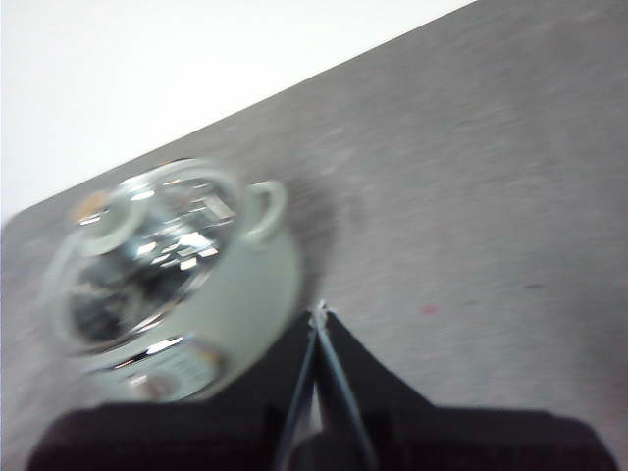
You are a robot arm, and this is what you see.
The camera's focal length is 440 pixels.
Where does the pot near column 187, row 295 sit, left or right, with respect to the gripper?
Answer: left
How far forward until the jaws are level with the pot near column 187, row 295, in cm? A rough figure will do.
Answer: 20 centimeters
